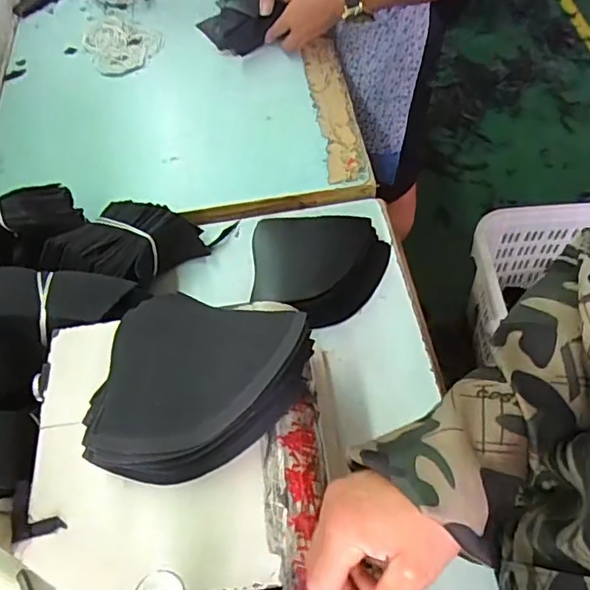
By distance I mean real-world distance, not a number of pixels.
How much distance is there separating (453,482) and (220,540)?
0.18 meters

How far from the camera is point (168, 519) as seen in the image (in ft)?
1.26

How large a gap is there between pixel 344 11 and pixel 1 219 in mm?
507

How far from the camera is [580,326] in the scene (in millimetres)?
335

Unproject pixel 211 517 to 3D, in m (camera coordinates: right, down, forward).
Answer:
(-0.058, 0.156, 0.384)

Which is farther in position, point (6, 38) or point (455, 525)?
point (6, 38)

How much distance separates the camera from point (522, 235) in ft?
4.18

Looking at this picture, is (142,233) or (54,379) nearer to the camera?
(54,379)

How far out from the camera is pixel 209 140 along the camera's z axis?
778 millimetres

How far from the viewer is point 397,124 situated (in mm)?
940

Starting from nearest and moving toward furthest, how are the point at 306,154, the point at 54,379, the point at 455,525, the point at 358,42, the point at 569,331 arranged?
the point at 455,525, the point at 569,331, the point at 54,379, the point at 306,154, the point at 358,42

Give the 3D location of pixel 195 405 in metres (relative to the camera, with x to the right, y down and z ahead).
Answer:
(-0.069, 0.077, 0.382)

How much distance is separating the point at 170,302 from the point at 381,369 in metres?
0.26

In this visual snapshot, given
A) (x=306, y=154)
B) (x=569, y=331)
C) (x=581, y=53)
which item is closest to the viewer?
(x=569, y=331)

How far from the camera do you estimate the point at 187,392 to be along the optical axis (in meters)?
0.39

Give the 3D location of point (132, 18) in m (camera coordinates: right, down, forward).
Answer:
(-0.273, -0.465, 0.922)

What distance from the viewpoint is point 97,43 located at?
34.69 inches

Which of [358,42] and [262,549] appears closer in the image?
[262,549]

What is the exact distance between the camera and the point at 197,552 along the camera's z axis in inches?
14.70

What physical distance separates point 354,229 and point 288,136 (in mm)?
209

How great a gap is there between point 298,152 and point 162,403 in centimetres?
46.3

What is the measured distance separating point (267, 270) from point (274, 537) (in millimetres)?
306

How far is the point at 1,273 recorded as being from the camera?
0.51 meters
